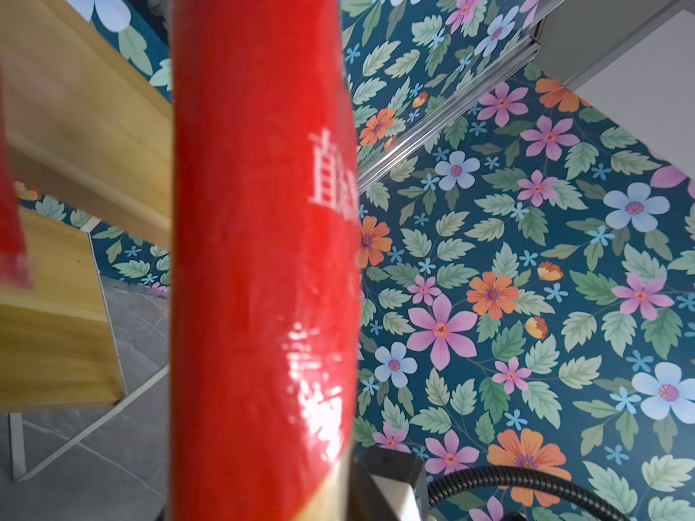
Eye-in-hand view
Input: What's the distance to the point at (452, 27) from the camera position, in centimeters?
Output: 65.1 centimeters
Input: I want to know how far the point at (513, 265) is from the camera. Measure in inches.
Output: 29.4 inches
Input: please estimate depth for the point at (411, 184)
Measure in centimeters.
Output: 83.6 centimeters
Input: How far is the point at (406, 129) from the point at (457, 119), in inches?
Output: 4.7 inches
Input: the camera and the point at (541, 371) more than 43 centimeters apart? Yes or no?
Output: Yes
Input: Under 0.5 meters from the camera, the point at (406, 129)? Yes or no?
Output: No
